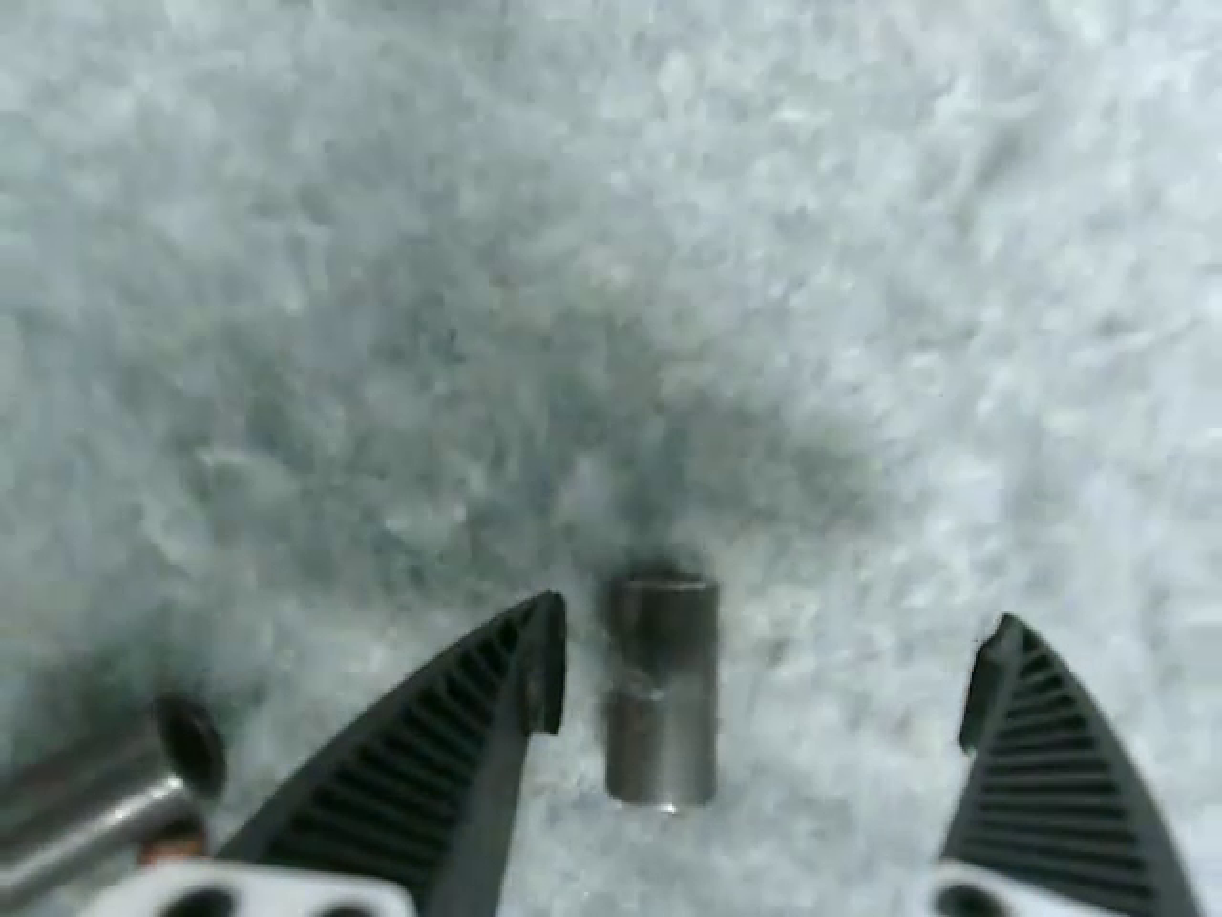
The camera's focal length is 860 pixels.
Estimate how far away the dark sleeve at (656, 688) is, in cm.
13.7
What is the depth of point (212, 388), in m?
0.142
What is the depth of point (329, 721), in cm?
13.8
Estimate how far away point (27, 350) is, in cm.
14.1
